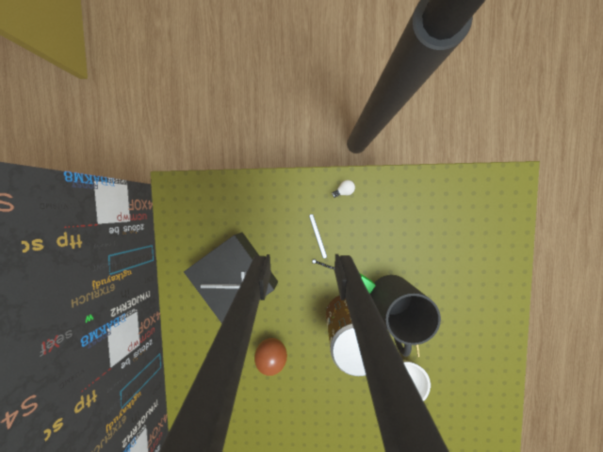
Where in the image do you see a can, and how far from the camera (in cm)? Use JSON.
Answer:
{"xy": [343, 338], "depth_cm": 29.7}

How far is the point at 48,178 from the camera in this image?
1.373ft

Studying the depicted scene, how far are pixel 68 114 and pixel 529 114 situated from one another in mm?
2094

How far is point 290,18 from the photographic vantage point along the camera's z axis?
3.231 feet

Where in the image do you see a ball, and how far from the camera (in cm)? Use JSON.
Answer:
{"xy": [270, 357], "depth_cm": 36.6}

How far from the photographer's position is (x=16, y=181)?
37.3 cm

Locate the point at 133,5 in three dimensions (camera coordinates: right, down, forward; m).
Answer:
(-0.759, -0.997, 1.013)

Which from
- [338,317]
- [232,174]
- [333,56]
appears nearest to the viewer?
[338,317]

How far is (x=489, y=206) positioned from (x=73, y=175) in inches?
31.29

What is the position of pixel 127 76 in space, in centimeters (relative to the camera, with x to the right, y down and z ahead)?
(-80.5, -69.2, 104.0)

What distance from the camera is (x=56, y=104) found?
1.067 metres

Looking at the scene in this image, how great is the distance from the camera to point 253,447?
438 millimetres

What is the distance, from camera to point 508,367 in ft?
1.314

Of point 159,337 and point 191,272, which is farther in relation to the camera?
point 159,337

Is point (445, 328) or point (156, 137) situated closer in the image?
point (445, 328)

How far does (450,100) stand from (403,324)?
3.466 feet

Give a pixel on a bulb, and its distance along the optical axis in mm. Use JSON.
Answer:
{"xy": [344, 188], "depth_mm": 367}

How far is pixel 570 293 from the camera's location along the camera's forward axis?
1.021m

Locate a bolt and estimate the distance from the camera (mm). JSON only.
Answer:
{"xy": [322, 264], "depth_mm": 395}

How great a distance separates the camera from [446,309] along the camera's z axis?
398 millimetres

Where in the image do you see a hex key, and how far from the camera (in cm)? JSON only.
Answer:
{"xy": [224, 285], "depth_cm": 36.2}

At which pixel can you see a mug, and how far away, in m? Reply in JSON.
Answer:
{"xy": [406, 313], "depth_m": 0.388}

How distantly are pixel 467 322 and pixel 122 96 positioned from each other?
59.83 inches
